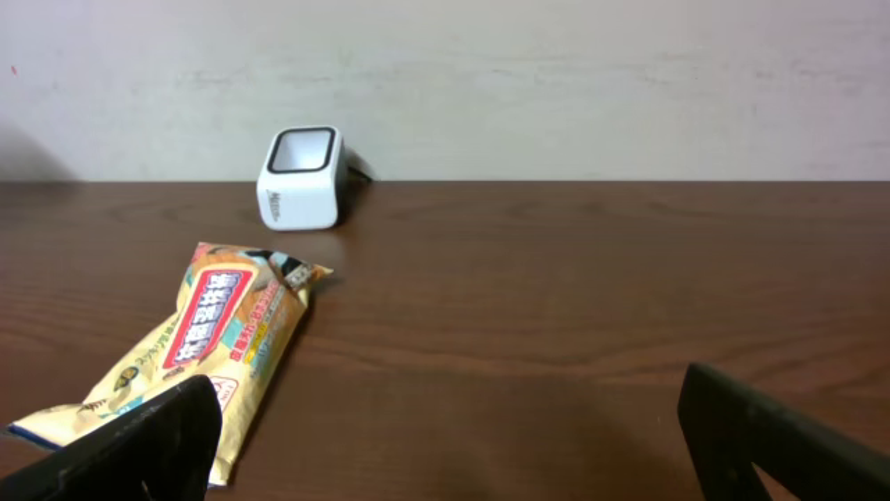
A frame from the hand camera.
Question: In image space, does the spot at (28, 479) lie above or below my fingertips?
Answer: below

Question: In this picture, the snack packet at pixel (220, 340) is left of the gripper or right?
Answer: left

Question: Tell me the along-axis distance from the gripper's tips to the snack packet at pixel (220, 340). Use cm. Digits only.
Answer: 17.6

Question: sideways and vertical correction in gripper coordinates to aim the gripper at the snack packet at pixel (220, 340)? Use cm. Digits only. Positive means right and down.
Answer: [-14.9, 11.0]

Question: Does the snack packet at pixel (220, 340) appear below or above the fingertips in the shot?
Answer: above

